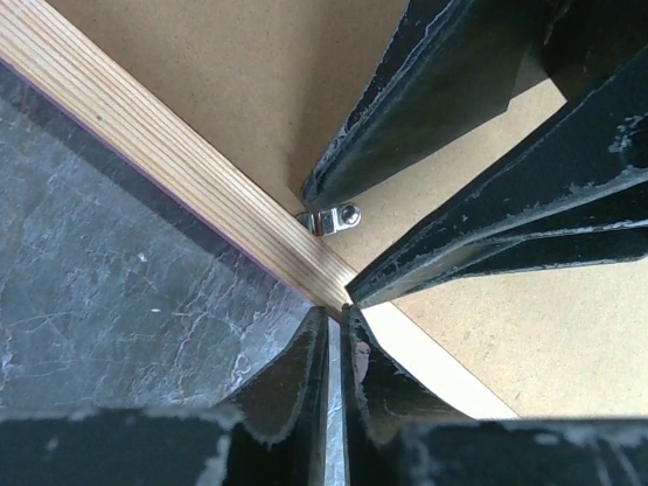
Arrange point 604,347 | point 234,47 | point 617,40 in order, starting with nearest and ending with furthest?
point 617,40 → point 234,47 → point 604,347

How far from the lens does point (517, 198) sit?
9.2 cm

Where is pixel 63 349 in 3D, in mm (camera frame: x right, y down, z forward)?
(-69, 28, 135)

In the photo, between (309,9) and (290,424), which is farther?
(309,9)

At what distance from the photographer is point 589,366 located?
0.755ft

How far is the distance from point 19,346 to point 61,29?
78 millimetres

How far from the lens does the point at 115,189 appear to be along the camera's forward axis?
13.5 cm

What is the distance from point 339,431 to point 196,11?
13.8cm

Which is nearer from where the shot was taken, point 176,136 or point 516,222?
point 516,222

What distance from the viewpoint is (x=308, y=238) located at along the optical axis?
14.1 cm

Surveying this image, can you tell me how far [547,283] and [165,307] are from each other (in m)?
0.152

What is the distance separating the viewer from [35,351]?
0.433ft

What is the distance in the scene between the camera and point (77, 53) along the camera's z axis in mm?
108

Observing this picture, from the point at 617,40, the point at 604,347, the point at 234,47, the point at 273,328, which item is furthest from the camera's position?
the point at 604,347

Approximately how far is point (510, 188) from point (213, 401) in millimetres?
112

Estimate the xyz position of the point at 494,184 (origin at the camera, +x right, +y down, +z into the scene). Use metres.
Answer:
(0.032, -0.011, 0.095)

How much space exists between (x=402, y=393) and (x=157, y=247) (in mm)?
87

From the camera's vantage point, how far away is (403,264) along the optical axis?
4.51 inches

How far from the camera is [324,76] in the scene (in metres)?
0.148

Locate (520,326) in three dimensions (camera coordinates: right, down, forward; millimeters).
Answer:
(81, 34, 204)

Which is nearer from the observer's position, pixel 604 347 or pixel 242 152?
pixel 242 152

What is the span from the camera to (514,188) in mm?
92

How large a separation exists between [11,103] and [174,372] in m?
0.082
